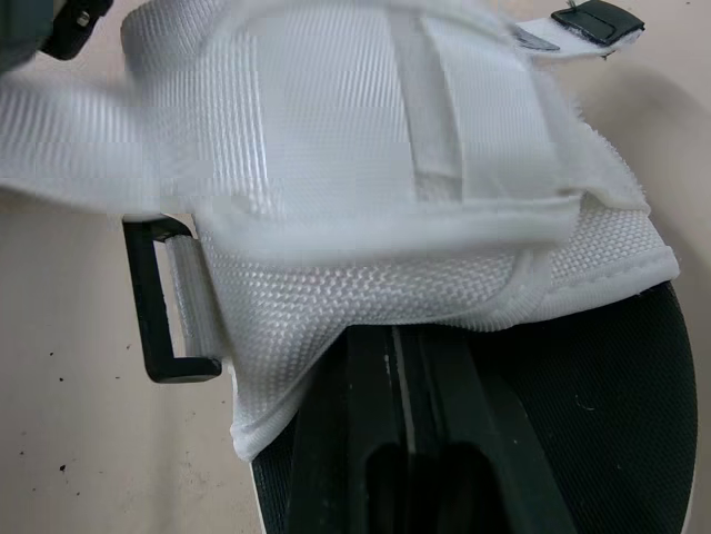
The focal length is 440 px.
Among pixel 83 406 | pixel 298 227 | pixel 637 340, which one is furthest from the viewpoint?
pixel 83 406

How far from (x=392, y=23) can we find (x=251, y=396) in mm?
74

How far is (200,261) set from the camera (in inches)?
3.08

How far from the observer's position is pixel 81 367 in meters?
0.133

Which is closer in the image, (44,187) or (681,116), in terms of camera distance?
(44,187)

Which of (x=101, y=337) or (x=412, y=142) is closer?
(x=412, y=142)

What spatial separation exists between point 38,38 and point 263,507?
91mm

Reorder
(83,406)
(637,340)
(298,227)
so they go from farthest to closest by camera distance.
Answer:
(83,406) > (637,340) > (298,227)

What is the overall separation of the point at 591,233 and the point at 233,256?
6.7 cm

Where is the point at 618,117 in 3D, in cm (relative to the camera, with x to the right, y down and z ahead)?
(8.1, -4.6, 13.5)

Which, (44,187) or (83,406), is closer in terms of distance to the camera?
(44,187)

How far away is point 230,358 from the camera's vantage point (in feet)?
0.260

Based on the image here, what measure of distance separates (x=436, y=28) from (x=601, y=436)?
8.6 cm

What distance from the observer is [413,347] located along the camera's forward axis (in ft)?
0.213

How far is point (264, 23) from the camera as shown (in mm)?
80

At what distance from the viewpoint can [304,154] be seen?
72 mm

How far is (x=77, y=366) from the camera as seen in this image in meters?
0.133

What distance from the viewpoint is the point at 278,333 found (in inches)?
2.73

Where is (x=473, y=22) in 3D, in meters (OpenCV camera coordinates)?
(0.024, -0.049, 0.088)

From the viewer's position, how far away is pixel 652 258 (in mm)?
89

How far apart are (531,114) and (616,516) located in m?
0.076

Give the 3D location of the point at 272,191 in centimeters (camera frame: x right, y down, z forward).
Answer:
(-1.3, -1.2, 7.0)
